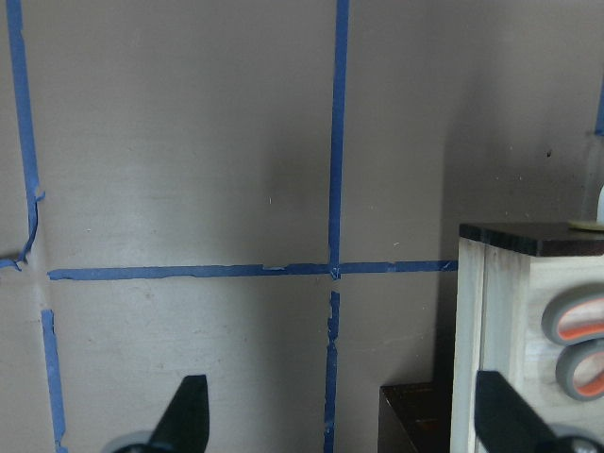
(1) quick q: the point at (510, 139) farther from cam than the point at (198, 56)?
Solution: Yes
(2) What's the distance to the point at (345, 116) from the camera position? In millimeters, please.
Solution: About 360mm from the camera.
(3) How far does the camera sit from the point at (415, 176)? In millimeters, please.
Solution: It's about 379mm away.
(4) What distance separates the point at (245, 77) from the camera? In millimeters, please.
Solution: The depth is 343mm.
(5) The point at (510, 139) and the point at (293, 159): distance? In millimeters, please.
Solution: About 193mm apart.
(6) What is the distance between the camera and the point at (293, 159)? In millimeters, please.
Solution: Depth: 361mm.
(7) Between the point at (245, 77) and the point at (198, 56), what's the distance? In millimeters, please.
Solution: It comes to 39mm.
